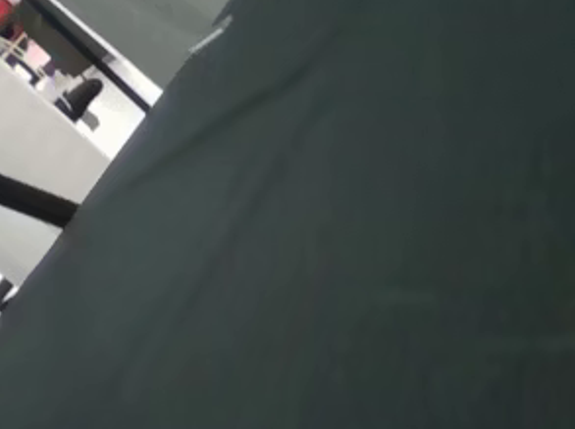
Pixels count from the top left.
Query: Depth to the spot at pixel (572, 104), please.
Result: Looks like 348 mm.
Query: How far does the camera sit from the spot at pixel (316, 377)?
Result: Approximately 346 mm.
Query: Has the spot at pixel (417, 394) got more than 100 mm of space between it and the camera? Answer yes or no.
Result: Yes.
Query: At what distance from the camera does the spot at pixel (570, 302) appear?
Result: Depth: 276 mm.
